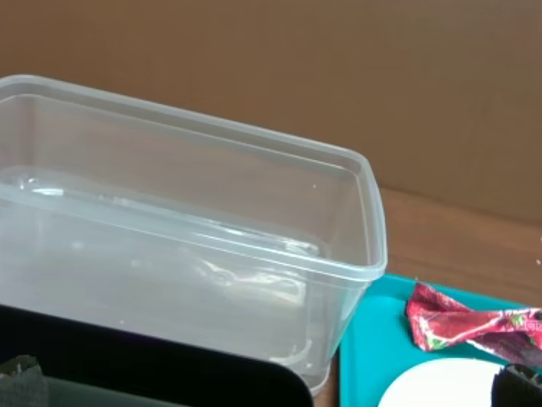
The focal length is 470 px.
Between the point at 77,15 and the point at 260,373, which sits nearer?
the point at 260,373

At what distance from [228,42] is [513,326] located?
0.435m

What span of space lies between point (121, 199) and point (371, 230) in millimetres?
252

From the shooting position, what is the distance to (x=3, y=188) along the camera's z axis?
0.832 feet

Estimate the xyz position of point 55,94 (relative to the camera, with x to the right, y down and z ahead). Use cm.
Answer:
(-18.6, -9.4, 40.4)

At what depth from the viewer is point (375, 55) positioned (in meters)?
0.552

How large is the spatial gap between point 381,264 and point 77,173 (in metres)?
0.309

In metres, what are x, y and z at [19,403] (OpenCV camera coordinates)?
(-0.047, 0.037, 0.085)

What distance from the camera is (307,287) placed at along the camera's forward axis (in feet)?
0.852

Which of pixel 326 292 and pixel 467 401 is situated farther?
pixel 467 401

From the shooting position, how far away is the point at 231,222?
1.450 ft

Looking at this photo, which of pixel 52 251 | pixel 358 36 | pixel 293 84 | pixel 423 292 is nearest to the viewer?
pixel 52 251

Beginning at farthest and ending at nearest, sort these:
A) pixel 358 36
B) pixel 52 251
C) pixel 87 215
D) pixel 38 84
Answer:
1. pixel 358 36
2. pixel 38 84
3. pixel 52 251
4. pixel 87 215

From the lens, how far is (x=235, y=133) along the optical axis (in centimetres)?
40.5

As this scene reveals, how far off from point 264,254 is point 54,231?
0.121 meters

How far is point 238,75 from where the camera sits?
1.933 feet

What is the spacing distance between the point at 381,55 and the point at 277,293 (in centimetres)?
38.3

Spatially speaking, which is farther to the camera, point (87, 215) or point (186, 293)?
point (186, 293)

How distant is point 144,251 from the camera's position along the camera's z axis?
261mm

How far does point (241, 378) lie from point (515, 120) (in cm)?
47.2

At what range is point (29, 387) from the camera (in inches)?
3.48

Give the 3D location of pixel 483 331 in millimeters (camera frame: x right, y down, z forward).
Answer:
(160, 96, 348)

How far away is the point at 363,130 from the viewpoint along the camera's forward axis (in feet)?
1.949
